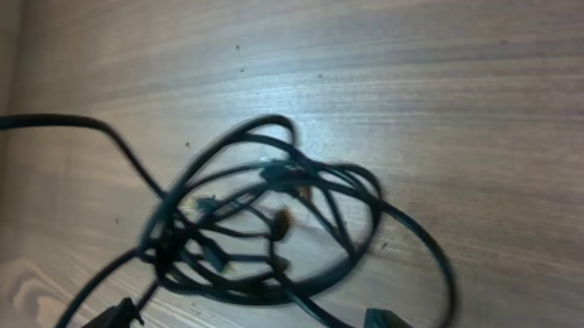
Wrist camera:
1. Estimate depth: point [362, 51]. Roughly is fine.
Around 39 centimetres.
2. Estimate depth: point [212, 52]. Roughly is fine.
Around 49 centimetres.
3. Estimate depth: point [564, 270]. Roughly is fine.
Around 29 centimetres.
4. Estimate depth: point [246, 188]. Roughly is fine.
Around 44 centimetres.
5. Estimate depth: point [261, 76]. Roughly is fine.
Around 45 centimetres.
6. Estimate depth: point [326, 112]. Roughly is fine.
Around 40 centimetres.
